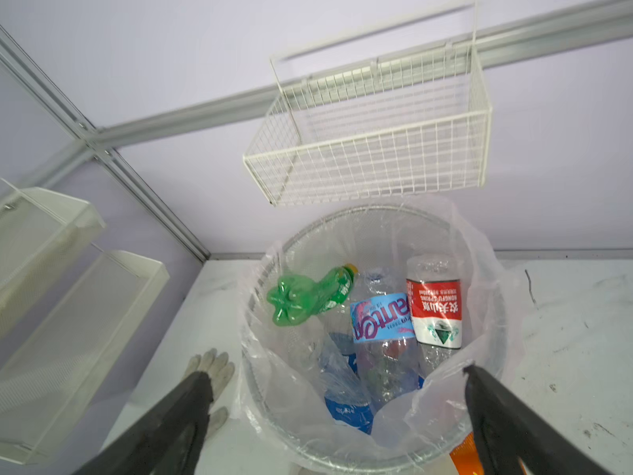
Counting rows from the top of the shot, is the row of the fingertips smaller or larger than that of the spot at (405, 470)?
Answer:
The row number is smaller for the fingertips.
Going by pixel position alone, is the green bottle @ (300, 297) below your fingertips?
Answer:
No.
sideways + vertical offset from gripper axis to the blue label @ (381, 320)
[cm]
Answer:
The alignment correction needed for the blue label @ (381, 320) in the gripper frame is 6.1 centimetres to the right and 15.2 centimetres down.
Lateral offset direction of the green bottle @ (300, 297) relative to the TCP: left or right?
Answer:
The side of the gripper that the green bottle @ (300, 297) is on is the left.
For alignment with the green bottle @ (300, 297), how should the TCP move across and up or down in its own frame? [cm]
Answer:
Aligning the claw with the green bottle @ (300, 297) in the gripper's own frame takes 4.0 centimetres to the left and 13.7 centimetres down.
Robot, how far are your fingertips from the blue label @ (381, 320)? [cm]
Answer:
The separation between the fingertips and the blue label @ (381, 320) measures 24.4 centimetres.
